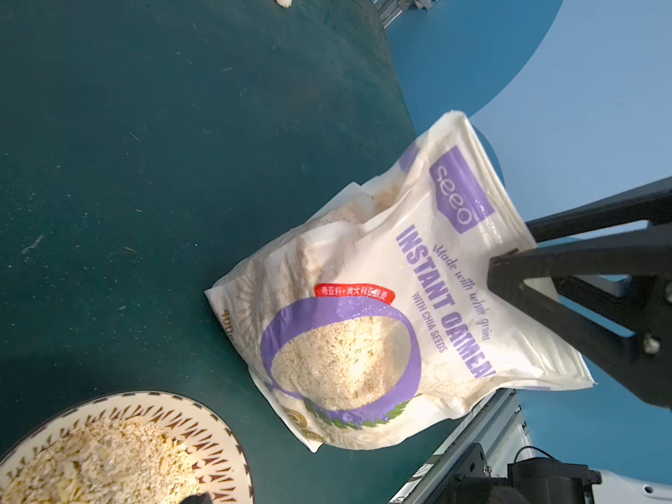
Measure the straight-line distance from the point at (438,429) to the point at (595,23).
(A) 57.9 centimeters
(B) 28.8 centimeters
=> A
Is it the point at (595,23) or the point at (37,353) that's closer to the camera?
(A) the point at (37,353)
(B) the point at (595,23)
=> A
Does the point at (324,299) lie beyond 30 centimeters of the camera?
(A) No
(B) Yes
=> A
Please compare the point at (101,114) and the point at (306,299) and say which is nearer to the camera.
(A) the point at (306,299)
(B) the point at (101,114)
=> A
